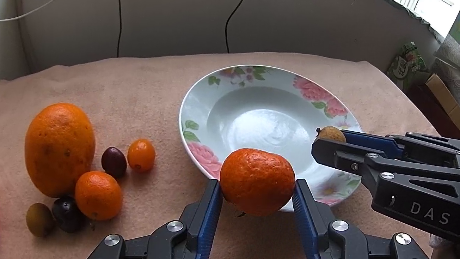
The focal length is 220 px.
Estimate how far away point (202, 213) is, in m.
0.084
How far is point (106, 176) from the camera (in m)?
0.120
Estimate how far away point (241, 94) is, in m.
0.232
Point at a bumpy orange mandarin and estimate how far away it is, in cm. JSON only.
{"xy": [257, 181], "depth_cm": 9.8}
